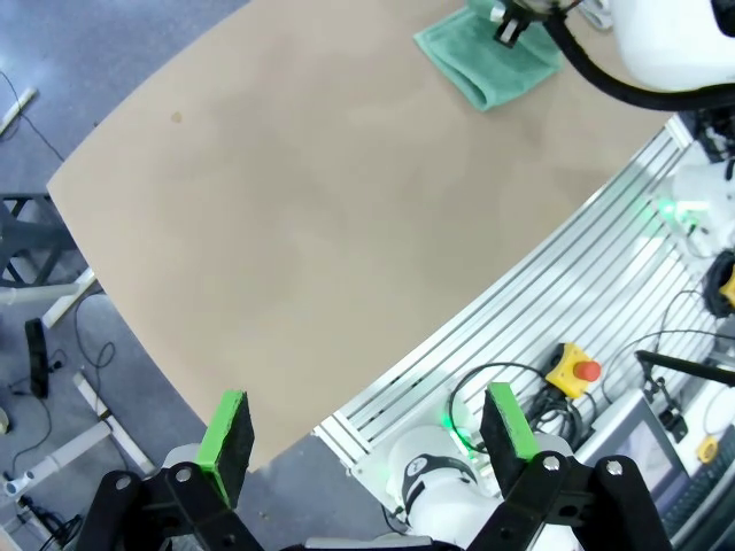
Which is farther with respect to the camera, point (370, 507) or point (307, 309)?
point (370, 507)

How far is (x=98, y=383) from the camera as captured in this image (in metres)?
1.43

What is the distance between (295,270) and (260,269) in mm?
51

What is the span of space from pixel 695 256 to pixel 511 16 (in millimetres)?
706

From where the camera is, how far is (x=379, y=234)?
578mm

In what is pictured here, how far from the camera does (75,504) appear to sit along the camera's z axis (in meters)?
1.47

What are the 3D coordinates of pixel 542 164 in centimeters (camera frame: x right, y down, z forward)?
(27.1, -18.4, 58.3)

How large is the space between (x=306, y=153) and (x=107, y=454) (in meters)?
1.64

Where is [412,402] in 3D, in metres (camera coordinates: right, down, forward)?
(0.084, 0.213, 0.731)

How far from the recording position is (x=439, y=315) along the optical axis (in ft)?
1.92

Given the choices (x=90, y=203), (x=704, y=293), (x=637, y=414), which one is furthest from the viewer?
(x=704, y=293)

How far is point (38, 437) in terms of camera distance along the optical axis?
1.43m

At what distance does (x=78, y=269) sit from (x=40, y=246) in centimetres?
22.9

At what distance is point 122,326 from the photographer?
4.684 feet

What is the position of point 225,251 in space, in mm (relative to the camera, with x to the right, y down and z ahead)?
(-200, -47, 571)

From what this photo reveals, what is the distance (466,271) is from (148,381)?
1364 mm

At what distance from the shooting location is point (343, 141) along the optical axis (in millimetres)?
571

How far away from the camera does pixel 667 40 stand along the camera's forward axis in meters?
0.24

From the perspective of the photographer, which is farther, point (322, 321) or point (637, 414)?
point (637, 414)

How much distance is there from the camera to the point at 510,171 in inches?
22.90

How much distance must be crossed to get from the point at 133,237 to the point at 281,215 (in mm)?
236

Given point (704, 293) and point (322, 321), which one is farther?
point (704, 293)

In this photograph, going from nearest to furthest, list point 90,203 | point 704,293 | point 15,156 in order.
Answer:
point 90,203, point 704,293, point 15,156
